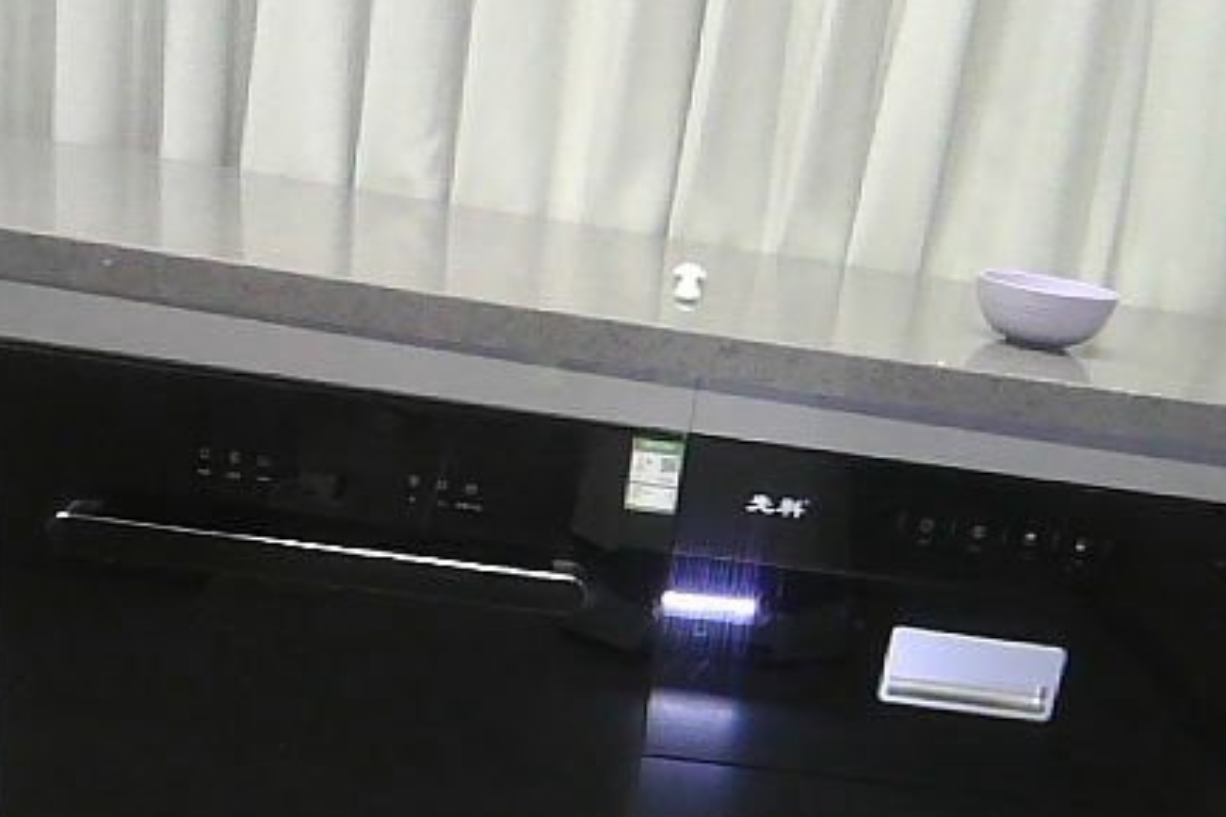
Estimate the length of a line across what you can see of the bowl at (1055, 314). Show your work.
True size: about 11.5 cm
Opposite edges: (979, 299), (1101, 323)
Size in pixels = sqrt((1101 - 979)^2 + (323 - 299)^2) = 124 px
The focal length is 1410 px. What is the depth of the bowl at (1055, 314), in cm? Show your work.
Distance = focal length * true size / size in pixels = 1410 * 11.5 / 124 = 130.8 cm
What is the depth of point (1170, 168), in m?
1.71
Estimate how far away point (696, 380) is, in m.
1.17
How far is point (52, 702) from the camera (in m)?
1.25
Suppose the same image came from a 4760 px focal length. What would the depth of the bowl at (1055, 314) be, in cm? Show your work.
Distance = focal length * true size / size in pixels = 4760 * 11.5 / 124 = 441.5 cm
